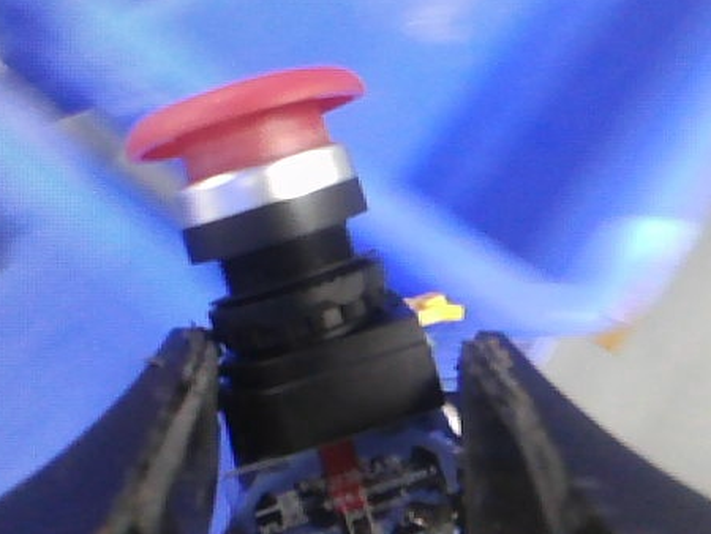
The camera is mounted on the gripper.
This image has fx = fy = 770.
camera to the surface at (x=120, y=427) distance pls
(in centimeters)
9.3 centimeters.
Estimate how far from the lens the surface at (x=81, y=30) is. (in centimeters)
25.6 centimeters.
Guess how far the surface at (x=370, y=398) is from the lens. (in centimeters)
11.8 centimeters.
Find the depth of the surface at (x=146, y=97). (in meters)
0.257 meters.
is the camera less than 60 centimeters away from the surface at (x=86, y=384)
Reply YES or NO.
YES.
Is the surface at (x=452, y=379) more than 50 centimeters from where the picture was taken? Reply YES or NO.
NO.
